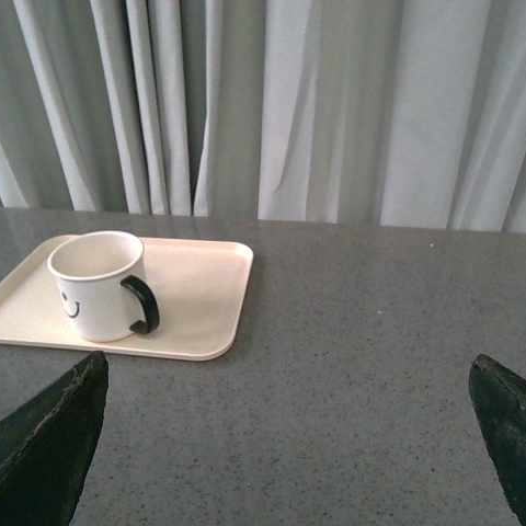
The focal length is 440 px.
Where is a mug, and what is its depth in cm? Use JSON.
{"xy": [91, 279], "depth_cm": 41.3}
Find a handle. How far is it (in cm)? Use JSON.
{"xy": [139, 289], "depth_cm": 42.7}
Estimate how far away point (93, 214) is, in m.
0.738
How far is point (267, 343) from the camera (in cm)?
45.8
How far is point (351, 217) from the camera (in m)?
0.694
